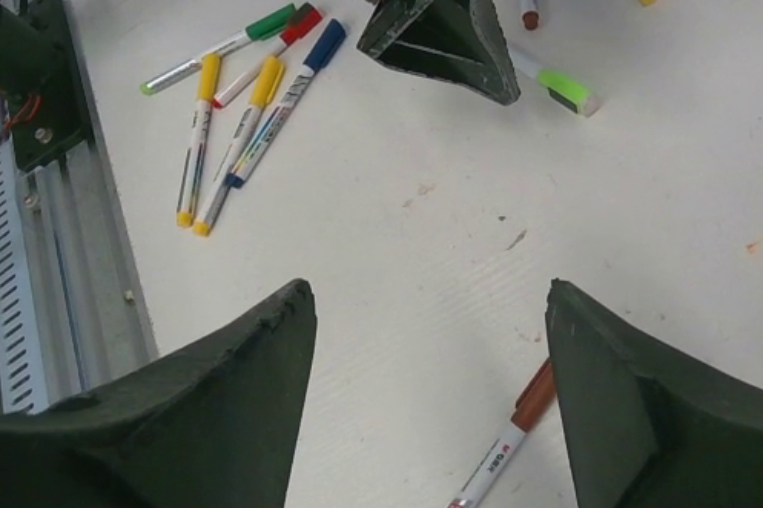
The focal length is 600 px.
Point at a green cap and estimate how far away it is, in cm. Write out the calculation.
Location: (269, 26)
Opposite edges: (249, 36), (290, 14)
Size in the image = √((290 - 249)² + (36 - 14)²) = 47 px
Actual size ≈ 3.5 cm
Depth = focal length × actual size / size in the image = 600 × 3.5 / 47 = 44.7 cm
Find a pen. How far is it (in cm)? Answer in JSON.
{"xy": [535, 399], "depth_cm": 29.1}
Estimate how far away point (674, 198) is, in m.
0.316
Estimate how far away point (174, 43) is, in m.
0.492
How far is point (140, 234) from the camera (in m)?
0.425
